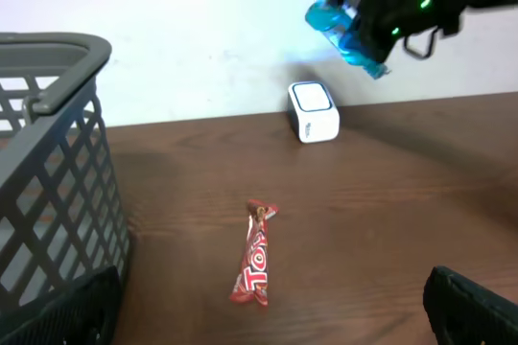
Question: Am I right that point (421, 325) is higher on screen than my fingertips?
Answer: no

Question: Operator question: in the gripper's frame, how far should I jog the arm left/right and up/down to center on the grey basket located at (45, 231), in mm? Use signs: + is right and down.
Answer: (-153, 56)

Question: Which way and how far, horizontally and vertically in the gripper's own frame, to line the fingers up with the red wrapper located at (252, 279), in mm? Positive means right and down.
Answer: (-22, 212)

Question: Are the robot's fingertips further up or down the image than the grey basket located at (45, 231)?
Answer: down

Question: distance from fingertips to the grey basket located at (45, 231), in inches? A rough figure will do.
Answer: 8

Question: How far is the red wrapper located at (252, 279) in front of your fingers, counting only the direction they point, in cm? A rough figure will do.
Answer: 21

